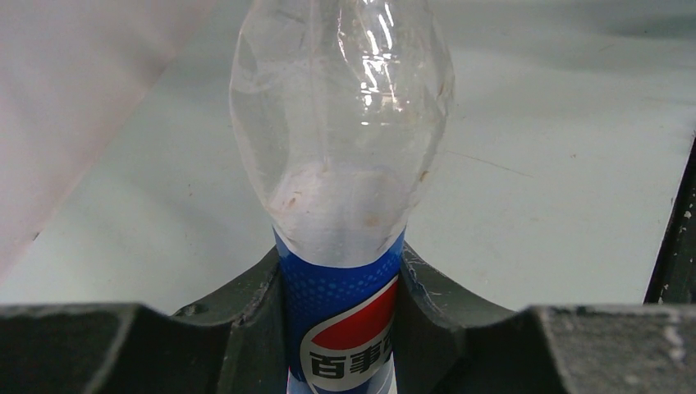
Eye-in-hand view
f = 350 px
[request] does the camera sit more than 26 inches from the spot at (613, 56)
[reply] no
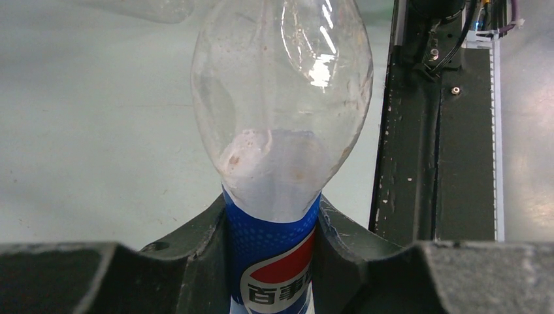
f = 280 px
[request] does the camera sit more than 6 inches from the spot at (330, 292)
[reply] no
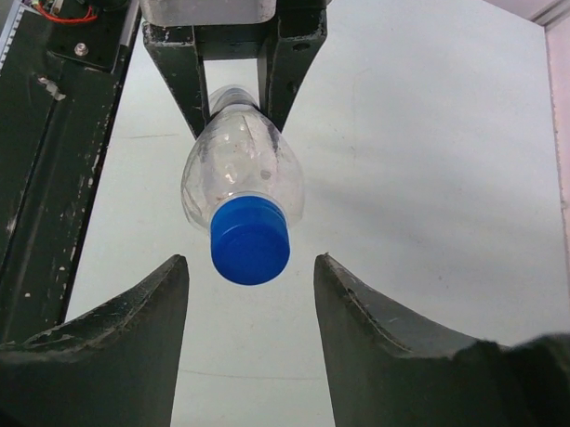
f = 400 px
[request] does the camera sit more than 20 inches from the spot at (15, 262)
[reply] no
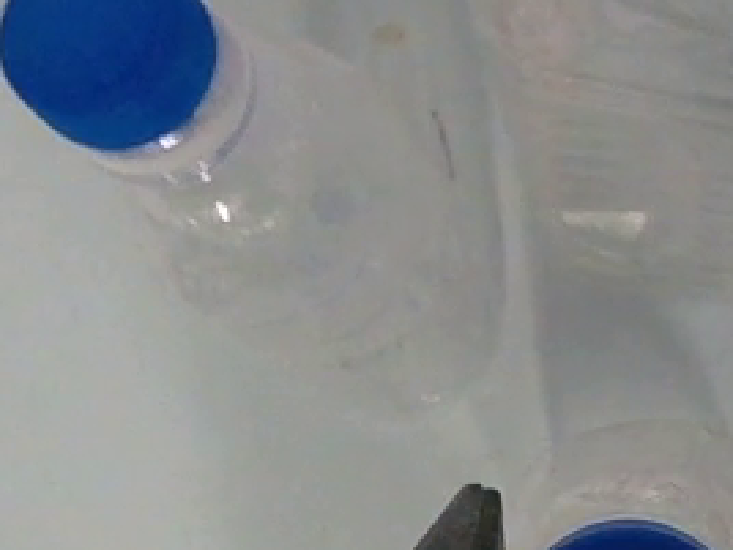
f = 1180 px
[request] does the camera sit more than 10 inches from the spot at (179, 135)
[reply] no
